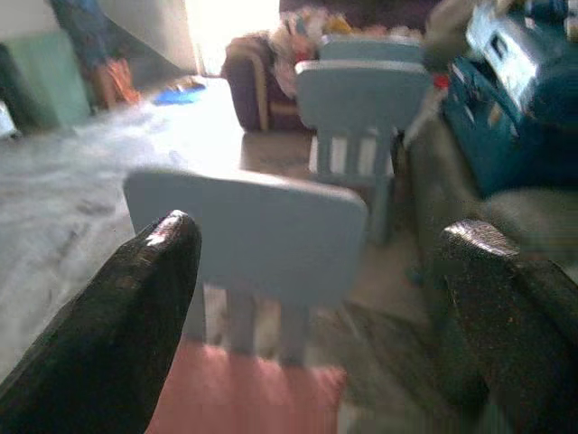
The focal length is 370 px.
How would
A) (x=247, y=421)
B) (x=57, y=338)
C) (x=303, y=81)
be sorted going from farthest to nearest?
(x=303, y=81)
(x=247, y=421)
(x=57, y=338)

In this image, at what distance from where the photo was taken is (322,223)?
1.678ft

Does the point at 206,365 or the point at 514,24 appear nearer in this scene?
the point at 206,365

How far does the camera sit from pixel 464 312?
0.291ft

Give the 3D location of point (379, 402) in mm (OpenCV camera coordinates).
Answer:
(225, 477, 905)

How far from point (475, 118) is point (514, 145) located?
0.232 m

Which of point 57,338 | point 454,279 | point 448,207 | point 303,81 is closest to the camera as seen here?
point 57,338

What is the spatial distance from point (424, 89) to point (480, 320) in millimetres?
1058

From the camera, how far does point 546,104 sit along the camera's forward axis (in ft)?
2.088

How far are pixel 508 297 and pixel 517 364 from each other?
1.3cm

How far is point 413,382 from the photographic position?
37.23 inches

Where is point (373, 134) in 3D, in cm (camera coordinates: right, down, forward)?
(26.5, -24.0, 115.4)

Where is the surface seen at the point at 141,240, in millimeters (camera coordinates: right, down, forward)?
(-32, 6, 78)

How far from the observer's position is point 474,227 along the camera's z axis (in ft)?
0.303

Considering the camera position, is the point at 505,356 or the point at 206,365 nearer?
the point at 505,356

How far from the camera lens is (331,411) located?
0.543 meters

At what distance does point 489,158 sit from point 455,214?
0.447 ft

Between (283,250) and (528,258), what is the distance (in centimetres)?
47.5

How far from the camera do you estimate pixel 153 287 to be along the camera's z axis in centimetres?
7.0

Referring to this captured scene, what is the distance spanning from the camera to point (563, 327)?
60mm

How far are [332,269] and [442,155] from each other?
0.655 metres

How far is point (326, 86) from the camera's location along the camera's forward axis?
41.20 inches
